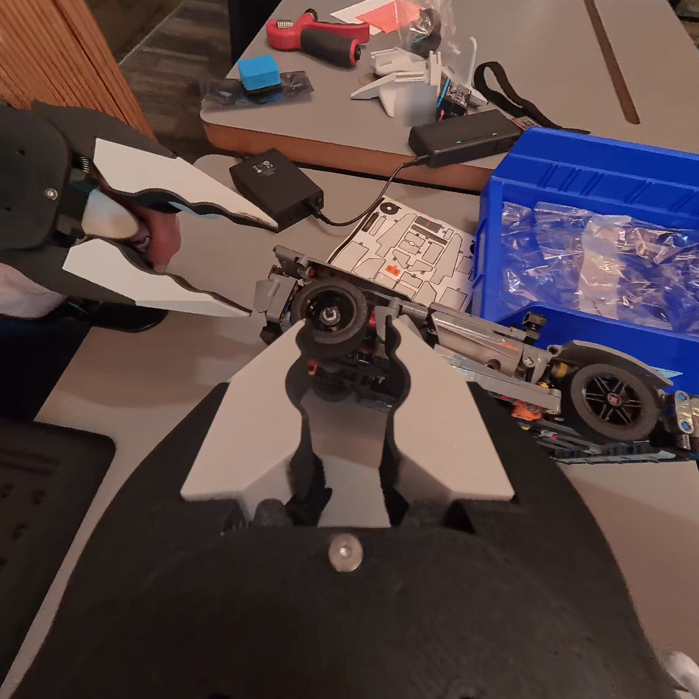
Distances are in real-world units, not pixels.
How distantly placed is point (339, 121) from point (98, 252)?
1.186ft

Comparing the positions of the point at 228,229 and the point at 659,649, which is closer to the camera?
the point at 659,649

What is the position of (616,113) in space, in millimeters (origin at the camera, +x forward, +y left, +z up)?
(428, -390, 345)

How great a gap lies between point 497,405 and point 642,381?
149mm

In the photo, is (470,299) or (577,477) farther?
(470,299)

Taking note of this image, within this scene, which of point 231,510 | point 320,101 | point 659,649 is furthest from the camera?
point 320,101

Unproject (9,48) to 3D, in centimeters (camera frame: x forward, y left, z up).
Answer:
(29.0, 33.7, 29.8)

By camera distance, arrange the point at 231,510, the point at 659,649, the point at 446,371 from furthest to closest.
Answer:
the point at 659,649, the point at 446,371, the point at 231,510

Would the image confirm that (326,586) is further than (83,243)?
No

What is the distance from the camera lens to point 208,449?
0.07 metres

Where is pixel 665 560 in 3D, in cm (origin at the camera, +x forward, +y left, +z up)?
(22.8, -24.6, -16.4)

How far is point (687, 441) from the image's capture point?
14.9 centimetres

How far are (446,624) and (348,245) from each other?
13.63 inches

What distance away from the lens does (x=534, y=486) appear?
6.4 centimetres

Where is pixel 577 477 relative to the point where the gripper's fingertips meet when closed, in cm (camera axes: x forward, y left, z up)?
(9.9, -19.6, -12.4)

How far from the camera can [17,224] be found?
0.510 ft

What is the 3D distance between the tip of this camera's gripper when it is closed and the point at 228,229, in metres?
0.28

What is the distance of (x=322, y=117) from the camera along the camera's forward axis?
0.40 meters

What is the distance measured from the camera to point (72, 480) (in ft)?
0.73

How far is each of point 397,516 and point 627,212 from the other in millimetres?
402

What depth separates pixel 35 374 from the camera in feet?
1.08

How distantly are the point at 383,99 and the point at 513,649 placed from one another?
1.733ft

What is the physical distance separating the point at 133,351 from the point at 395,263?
28.8 cm

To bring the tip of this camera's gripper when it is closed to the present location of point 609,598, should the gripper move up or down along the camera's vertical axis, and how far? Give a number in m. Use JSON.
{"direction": "down", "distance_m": 0.055}

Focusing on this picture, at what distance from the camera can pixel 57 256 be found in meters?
0.16

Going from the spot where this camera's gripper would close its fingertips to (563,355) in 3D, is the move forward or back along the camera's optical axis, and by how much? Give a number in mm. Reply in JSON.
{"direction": "forward", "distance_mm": 22}

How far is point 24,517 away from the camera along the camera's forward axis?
0.21 metres
